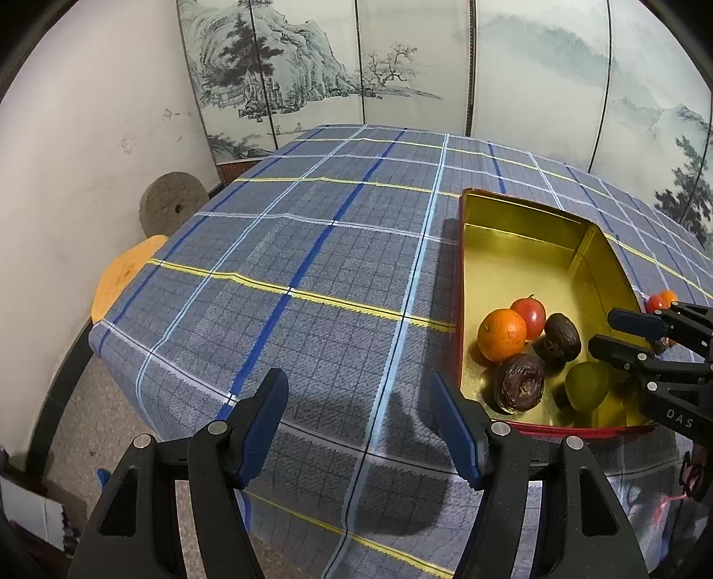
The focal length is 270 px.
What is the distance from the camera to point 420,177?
0.373 m

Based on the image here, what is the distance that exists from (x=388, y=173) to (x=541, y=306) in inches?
12.06

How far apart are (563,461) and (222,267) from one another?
31.0 centimetres

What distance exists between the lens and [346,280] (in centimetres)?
24.1

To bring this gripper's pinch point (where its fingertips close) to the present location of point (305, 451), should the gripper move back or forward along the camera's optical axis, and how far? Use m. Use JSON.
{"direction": "forward", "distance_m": 0.020}

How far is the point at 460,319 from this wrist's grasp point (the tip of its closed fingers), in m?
0.067

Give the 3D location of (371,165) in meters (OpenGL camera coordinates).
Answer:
(0.024, 0.224, -0.410)

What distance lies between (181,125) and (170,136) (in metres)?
0.095

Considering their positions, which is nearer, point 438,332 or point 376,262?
point 438,332

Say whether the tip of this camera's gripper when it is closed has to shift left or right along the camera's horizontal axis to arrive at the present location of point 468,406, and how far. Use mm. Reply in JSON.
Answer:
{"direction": "right", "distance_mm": 39}

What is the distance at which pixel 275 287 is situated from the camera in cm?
24.4

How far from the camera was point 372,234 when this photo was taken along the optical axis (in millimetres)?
283

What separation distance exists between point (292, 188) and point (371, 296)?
242 millimetres

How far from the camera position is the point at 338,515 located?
0.123 metres

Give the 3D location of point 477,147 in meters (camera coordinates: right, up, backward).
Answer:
(0.256, 0.328, -0.476)

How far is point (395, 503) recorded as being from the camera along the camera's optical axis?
0.126m

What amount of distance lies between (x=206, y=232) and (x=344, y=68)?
1.043 meters

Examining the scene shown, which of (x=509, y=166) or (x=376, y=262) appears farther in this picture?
(x=509, y=166)

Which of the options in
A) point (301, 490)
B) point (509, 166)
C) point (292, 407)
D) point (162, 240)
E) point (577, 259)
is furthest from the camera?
point (162, 240)

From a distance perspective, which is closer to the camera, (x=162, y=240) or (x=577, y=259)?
(x=577, y=259)

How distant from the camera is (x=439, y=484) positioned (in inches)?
5.14

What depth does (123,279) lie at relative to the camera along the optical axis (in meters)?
0.532

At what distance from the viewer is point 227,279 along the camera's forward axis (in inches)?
9.99

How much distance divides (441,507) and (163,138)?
177.2 cm

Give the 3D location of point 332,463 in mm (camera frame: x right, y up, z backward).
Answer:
(-15, -99, -145)

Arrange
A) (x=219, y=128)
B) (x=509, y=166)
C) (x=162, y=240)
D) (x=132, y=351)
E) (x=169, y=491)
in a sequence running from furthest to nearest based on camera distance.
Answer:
(x=219, y=128)
(x=162, y=240)
(x=509, y=166)
(x=132, y=351)
(x=169, y=491)

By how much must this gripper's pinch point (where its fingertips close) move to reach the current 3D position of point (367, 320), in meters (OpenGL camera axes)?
(0.008, 0.020, -0.083)
